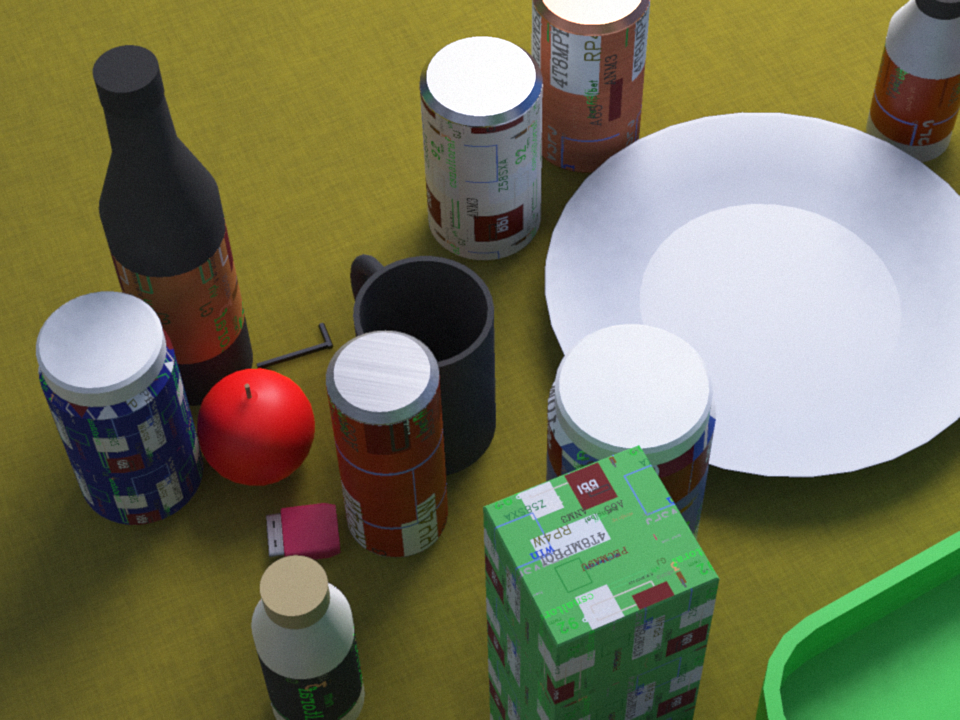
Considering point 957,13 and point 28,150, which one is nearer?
point 957,13

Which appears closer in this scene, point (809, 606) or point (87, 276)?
point (809, 606)

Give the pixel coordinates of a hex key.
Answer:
(301, 352)

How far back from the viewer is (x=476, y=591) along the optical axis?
36.15 inches

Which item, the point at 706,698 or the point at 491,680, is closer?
the point at 491,680

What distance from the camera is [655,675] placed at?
729 mm

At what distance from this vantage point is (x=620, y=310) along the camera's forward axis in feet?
3.315

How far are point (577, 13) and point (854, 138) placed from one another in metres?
0.193

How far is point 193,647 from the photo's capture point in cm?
90.3

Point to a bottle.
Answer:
(307, 644)

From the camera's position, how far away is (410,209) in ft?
3.498

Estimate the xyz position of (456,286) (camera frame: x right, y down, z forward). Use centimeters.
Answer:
(-1.2, -3.8, 92.5)

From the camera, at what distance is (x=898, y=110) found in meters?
1.050

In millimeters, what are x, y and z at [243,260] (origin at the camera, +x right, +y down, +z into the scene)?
(-138, -58, 1046)

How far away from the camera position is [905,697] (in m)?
0.877

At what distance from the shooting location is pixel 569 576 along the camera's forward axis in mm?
682

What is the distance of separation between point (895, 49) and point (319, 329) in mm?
364

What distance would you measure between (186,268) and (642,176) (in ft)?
0.975

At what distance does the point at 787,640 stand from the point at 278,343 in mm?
335
